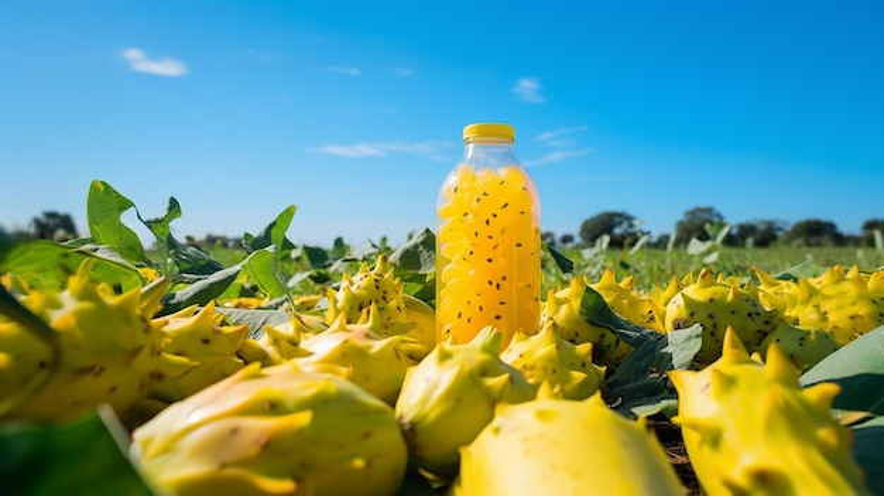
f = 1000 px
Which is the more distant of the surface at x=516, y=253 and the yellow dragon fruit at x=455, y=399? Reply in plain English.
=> Of the two, the surface at x=516, y=253 and the yellow dragon fruit at x=455, y=399, the farther is the surface at x=516, y=253.
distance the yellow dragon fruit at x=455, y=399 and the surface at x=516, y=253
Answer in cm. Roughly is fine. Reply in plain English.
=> Taking depth into account, the yellow dragon fruit at x=455, y=399 and the surface at x=516, y=253 are 28 centimetres apart.
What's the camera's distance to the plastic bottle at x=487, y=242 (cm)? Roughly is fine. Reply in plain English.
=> The range from the camera to the plastic bottle at x=487, y=242 is 78 centimetres.
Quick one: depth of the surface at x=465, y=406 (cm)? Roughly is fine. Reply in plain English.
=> The surface at x=465, y=406 has a depth from the camera of 52 centimetres.
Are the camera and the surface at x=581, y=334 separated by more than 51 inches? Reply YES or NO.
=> NO.
